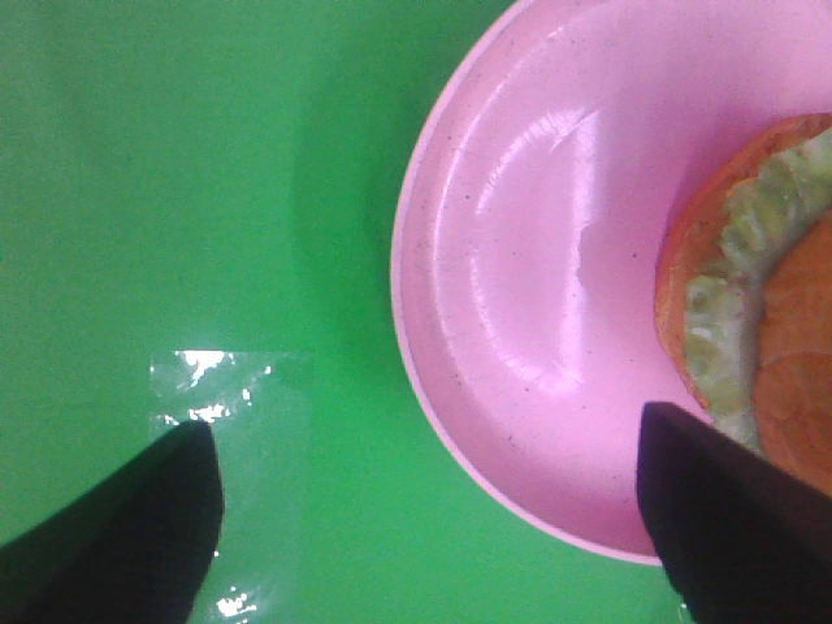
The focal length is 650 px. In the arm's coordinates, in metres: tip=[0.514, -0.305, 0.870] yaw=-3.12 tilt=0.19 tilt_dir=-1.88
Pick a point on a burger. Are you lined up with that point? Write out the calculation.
Burger: pixel (767, 313)
Where the gripper would land: (394, 338)
Offset right in the image ≈ 0.094 m
Offset up in the image ≈ 0.016 m
Image right, in the arm's axes = (cos(yaw), sin(yaw)) = (cos(-3.12), sin(-3.12)) = (-1.000, -0.022)
Image up, in the arm's axes = (-sin(yaw), cos(yaw)) = (0.022, -1.000)
Move = offset right × image right + offset up × image up = 0.094 × (-1.000, -0.022) + 0.016 × (0.022, -1.000) = (-0.094, -0.018) m
New position = tip + move = (0.514, -0.305) + (-0.094, -0.018) = (0.420, -0.323) m
Distance to move = √((-0.094)² + (-0.018)²) = 0.096 m
Lined up (within 0.02 m)? 0.096 ≥ 0.02, so no
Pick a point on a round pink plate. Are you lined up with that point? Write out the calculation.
Round pink plate: pixel (520, 260)
Where the gripper would land: (394, 338)
Offset right in the image ≈ 0.044 m
Offset up in the image ≈ 0.021 m
Image right, in the arm's axes = (cos(yaw), sin(yaw)) = (cos(-3.12), sin(-3.12)) = (-1.000, -0.022)
Image up, in the arm's axes = (-sin(yaw), cos(yaw)) = (0.022, -1.000)
Move = offset right × image right + offset up × image up = 0.044 × (-1.000, -0.022) + 0.021 × (0.022, -1.000) = (-0.044, -0.022) m
New position = tip + move = (0.514, -0.305) + (-0.044, -0.022) = (0.470, -0.327) m
Distance to move = √((-0.044)² + (-0.022)²) = 0.049 m
Lined up (within 0.02 m)? 0.049 ≥ 0.02, so no
